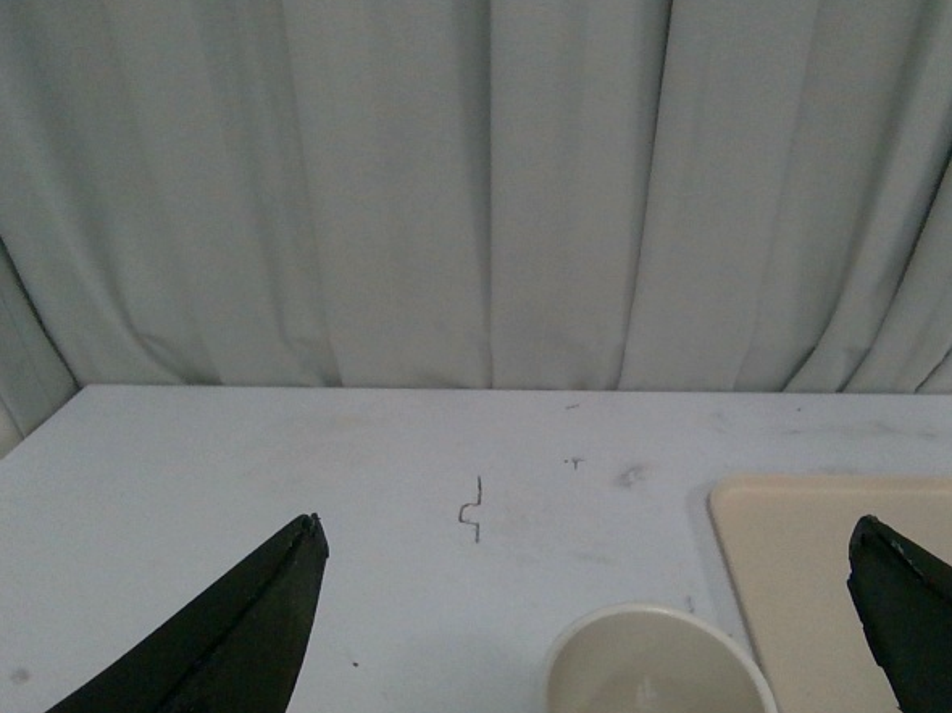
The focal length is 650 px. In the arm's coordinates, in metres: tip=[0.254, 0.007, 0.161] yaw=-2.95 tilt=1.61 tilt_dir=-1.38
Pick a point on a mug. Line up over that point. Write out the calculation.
Mug: at (659, 691)
Going straight down, the gripper lands: below the image
Gap right in the image ≈ 0.068 m
Gap up in the image ≈ 0.128 m
Image right, in the arm's axes = (cos(yaw), sin(yaw)) = (cos(-2.95), sin(-2.95)) = (-0.982, -0.190)
Image up, in the arm's axes = (-sin(yaw), cos(yaw)) = (0.190, -0.982)
Move = gap right × image right + gap up × image up = 0.068 × (-0.982, -0.190) + 0.128 × (0.190, -0.982) = (-0.042, -0.139) m
Goal = tip + move = (0.254, 0.007) + (-0.042, -0.139) = (0.212, -0.132) m
Distance to move = √((-0.042)² + (-0.139)²) = 0.145 m
Lined up already (within 0.02 m)? 0.145 ≥ 0.02, so no
